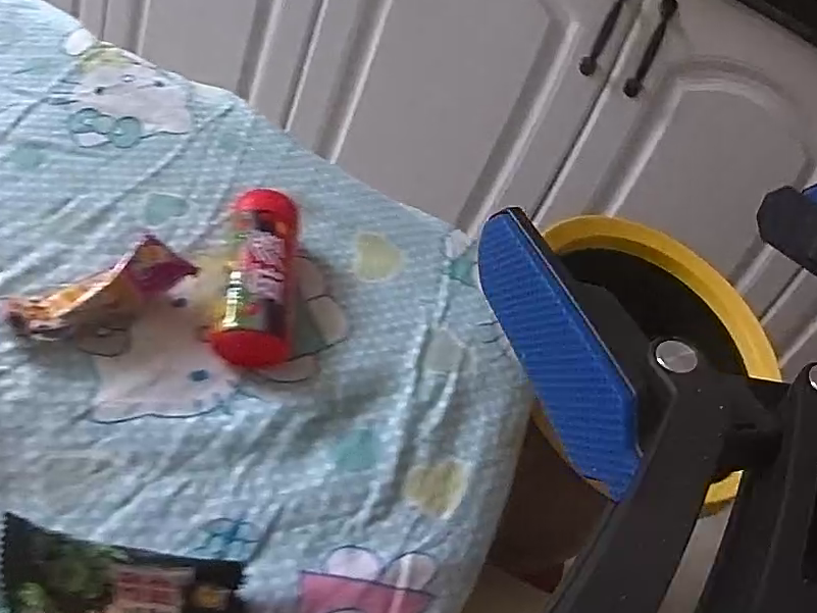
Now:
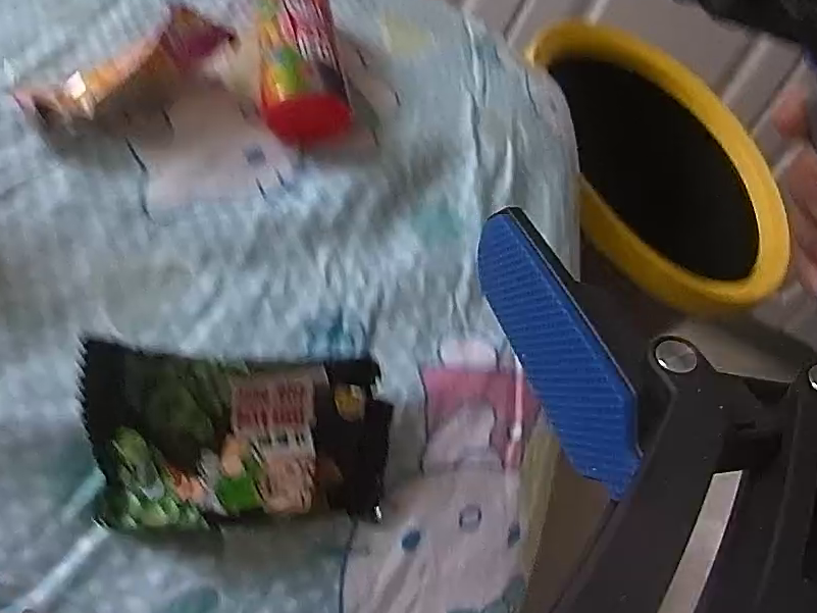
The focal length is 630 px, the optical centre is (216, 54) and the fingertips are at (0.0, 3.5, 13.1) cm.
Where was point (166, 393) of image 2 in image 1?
[65, 563]
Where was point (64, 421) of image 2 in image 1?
out of view
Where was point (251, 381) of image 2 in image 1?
[131, 568]
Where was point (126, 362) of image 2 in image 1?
[35, 537]
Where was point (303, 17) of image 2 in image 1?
[262, 253]
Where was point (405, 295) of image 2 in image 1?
[306, 511]
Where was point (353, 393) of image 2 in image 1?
[217, 592]
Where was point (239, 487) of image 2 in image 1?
out of view
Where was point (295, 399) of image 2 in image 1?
[165, 588]
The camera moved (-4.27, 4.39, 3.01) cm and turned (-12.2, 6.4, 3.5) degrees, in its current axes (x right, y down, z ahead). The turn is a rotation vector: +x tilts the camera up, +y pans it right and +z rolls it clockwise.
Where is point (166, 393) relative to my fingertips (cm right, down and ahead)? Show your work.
Match in image 1: (65, 563)
Lens distortion: too large to triangulate
Depth ≈ 13.3 cm
Right of the camera ≈ -1.2 cm
Down from the camera ≈ 8.0 cm
From the fingertips = (right, down, depth) − fingertips = (-1.2, 8.0, 13.3) − (0.0, 3.5, 13.1) = (-1.2, 4.5, 0.2) cm
Between the fingers? no
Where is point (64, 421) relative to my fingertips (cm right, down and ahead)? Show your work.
Match in image 1: out of view, so can't triangulate
Depth ≈ 13.5 cm
Right of the camera ≈ -3.8 cm
Down from the camera ≈ 9.2 cm
From the fingertips = (right, down, depth) − fingertips = (-3.8, 9.2, 13.5) − (0.0, 3.5, 13.1) = (-3.8, 5.7, 0.4) cm
Between the fingers? no
